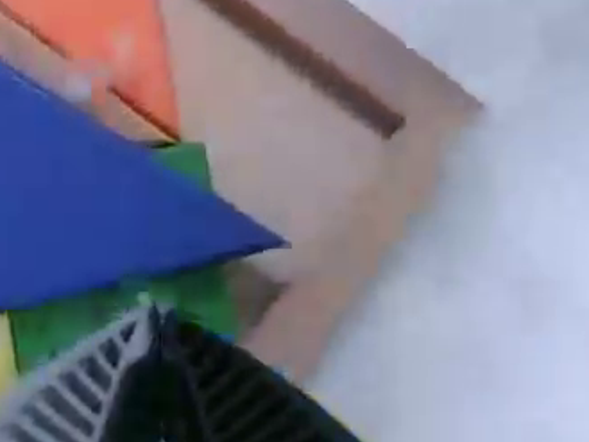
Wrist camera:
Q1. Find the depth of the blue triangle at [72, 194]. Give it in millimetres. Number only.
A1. 116

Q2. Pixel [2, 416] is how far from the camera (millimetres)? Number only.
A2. 99

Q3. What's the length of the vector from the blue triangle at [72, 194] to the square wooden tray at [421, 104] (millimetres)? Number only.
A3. 55

